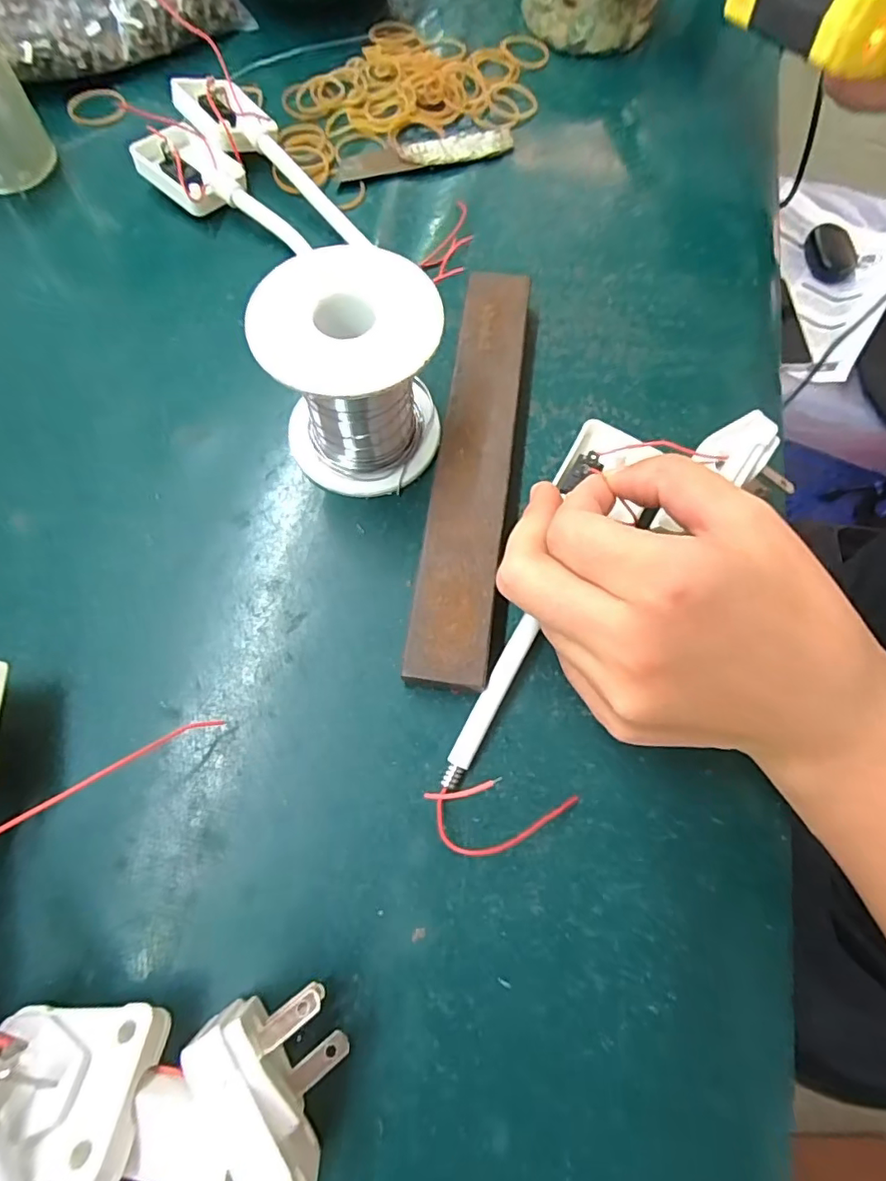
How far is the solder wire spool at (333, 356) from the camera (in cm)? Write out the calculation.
Endpoints: (344, 244), (344, 496)
True size ≈ 9.8 cm
Size in the image = 496 - 244 = 252 px
Focal length ≈ 550 px
Distance from the camera = focal length * true size / size in the image = 550 * 9.8 / 252 = 21.4 cm
